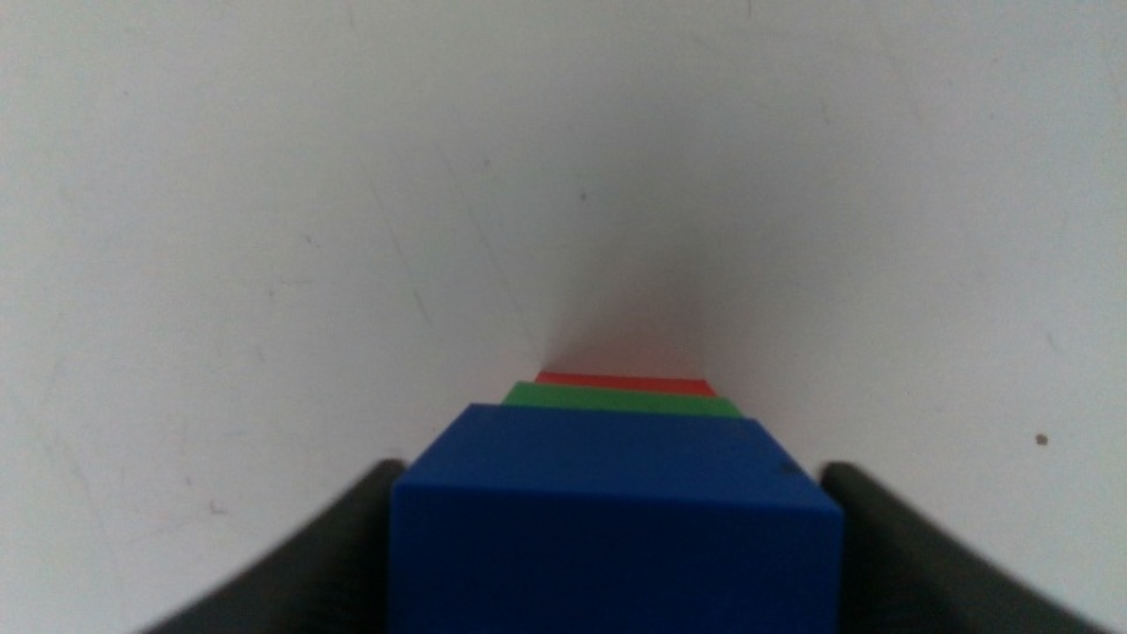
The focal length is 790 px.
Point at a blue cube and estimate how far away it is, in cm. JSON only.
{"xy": [617, 522], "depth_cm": 9.5}
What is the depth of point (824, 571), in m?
0.096
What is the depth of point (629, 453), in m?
0.119
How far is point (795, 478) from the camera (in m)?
0.109
